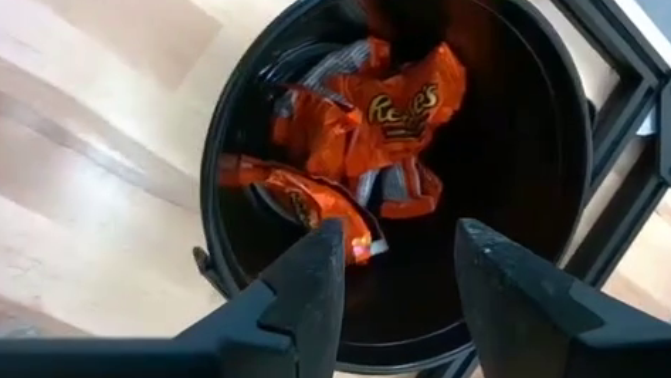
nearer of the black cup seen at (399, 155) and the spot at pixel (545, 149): spot at pixel (545, 149)
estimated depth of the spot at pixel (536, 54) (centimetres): 17.1
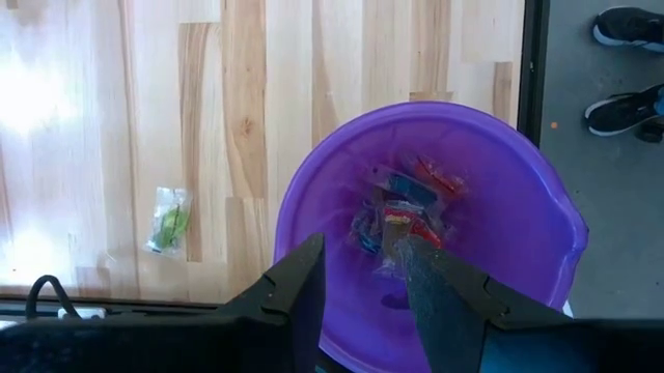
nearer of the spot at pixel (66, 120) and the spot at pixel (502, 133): spot at pixel (502, 133)
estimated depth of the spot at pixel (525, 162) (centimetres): 17.8
